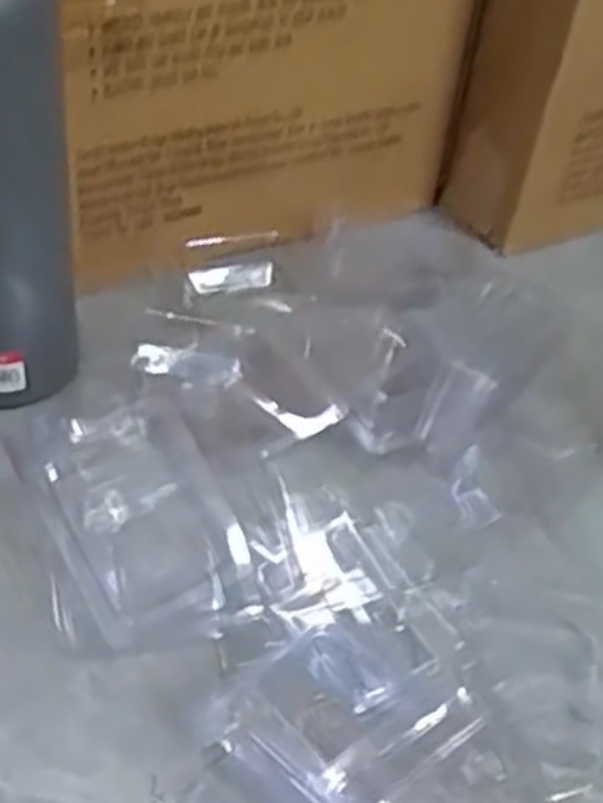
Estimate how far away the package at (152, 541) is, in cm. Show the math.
Edges: (102, 407), (177, 645)
Real size ≈ 11.6 cm
Size in pixels = √((177 − 102)² + (645 − 407)²) = 250 px
Focal length ≈ 1020 px
Distance = focal length × real size ÷ size in pixels = 1020 × 11.6 ÷ 250 = 47.3 cm
